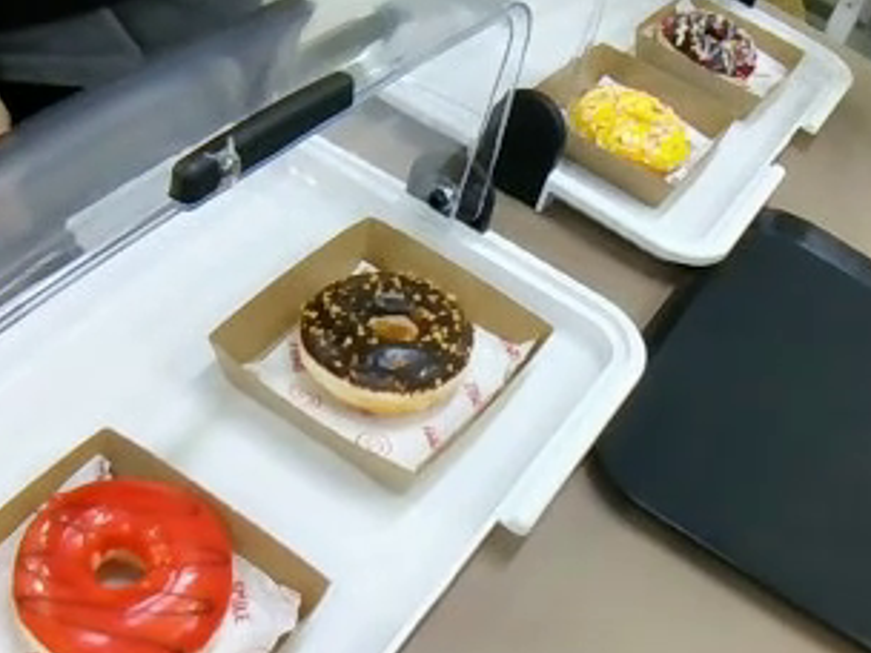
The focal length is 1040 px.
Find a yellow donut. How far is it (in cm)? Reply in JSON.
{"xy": [631, 124], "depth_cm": 75.1}
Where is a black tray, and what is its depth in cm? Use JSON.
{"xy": [823, 425], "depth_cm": 64.1}
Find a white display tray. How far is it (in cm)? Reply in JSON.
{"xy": [116, 353], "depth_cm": 52.1}
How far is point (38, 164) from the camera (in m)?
0.347
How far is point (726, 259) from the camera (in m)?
0.725
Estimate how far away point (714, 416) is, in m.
0.618
